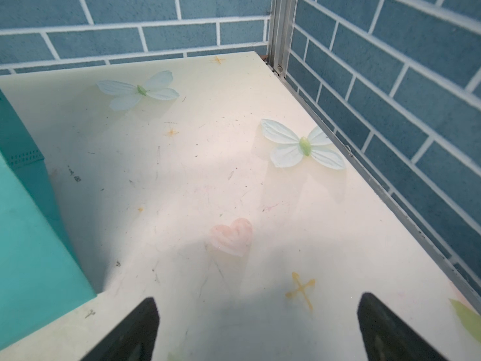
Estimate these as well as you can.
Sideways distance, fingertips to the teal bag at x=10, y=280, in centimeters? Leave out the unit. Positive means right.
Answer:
-12.1
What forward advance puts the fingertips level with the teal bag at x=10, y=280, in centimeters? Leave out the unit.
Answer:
1.3
